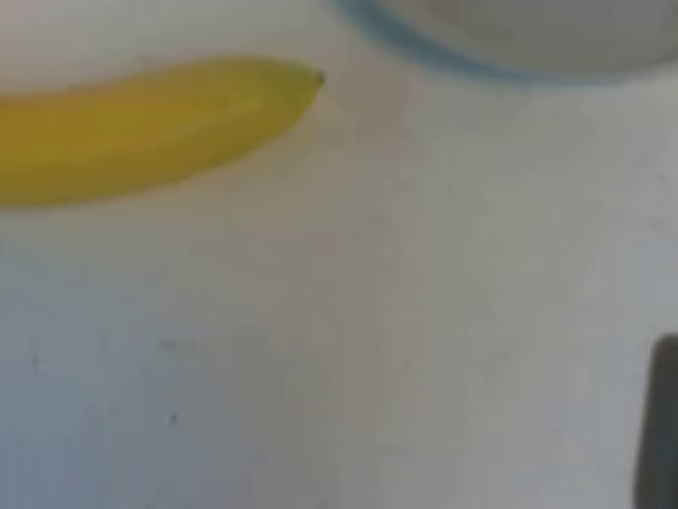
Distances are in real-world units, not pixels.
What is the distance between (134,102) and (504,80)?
119mm

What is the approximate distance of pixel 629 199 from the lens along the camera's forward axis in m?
0.365

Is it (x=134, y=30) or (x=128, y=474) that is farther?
(x=134, y=30)

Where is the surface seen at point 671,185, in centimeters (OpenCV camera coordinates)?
(9.8, -2.1, 36.4)

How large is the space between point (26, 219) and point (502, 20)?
17.6 centimetres

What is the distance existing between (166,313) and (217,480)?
2.27 inches

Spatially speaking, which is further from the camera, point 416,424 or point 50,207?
point 50,207

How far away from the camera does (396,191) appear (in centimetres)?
38.5

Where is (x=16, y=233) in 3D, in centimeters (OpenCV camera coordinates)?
(-11.2, -0.7, 41.5)

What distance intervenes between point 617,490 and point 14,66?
0.259 metres

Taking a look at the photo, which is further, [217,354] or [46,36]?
[46,36]

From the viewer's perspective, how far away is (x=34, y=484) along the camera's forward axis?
0.381m

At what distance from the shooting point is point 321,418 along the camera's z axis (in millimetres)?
365

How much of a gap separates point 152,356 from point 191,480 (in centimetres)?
4.2

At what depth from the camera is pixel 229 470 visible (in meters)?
0.366

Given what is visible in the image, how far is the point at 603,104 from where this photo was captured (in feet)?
1.240

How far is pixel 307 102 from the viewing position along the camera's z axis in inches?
15.01

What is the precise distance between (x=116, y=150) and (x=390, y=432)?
0.398ft

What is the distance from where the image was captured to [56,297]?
402 mm

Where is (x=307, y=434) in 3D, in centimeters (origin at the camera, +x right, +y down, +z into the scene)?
(-1.0, 5.4, 36.4)

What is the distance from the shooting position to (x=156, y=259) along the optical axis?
39.7cm
